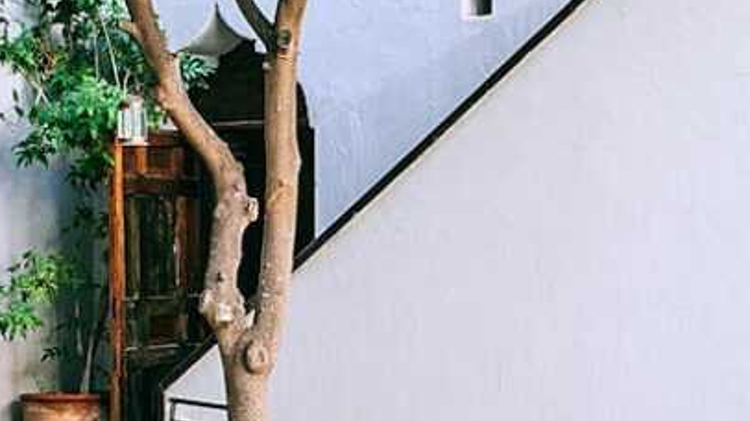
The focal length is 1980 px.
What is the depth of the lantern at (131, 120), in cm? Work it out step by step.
Opposite edges: (135, 96), (130, 144)
Actual size ≈ 22.5 cm
Size in the image = sqrt((135 - 130)^2 + (144 - 96)^2) = 48 px
Depth = focal length * actual size / size in the image = 1980 * 22.5 / 48 = 928.1 cm
